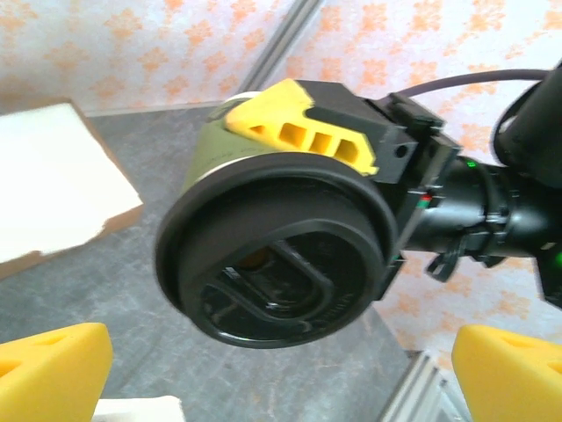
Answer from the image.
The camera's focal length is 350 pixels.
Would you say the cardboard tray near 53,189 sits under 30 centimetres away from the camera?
Nope.
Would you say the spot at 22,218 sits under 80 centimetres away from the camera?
Yep.
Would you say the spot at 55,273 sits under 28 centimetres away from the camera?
Nope.
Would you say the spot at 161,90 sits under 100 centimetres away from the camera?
Yep.
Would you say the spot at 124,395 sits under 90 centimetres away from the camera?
Yep.
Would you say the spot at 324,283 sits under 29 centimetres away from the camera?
Yep.
